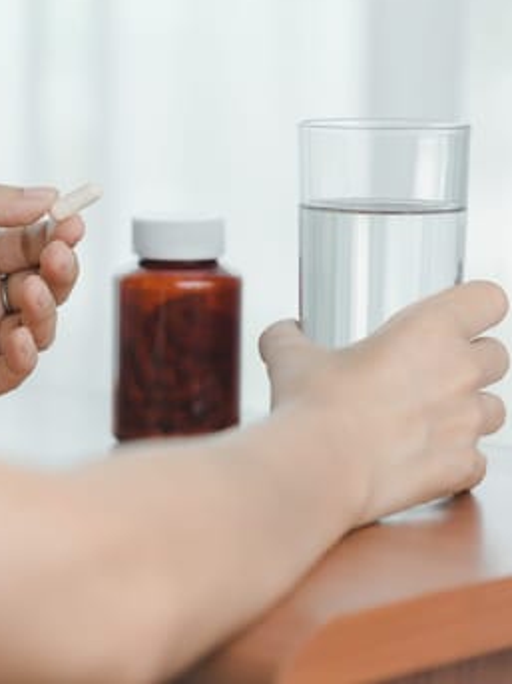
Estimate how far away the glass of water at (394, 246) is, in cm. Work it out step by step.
Endpoints: (349, 119), (349, 345)
True size: about 9.5 cm
Size in the image = 345 - 119 = 226 px
Focal length: about 3100 px
Depth = focal length * true size / size in the image = 3100 * 9.5 / 226 = 130.3 cm
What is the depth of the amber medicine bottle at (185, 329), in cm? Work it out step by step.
Endpoints: (180, 217), (177, 436)
True size: about 9.3 cm
Size in the image = sqrt((180 - 177)^2 + (436 - 217)^2) = 219 px
Depth = focal length * true size / size in the image = 3100 * 9.3 / 219 = 131.6 cm
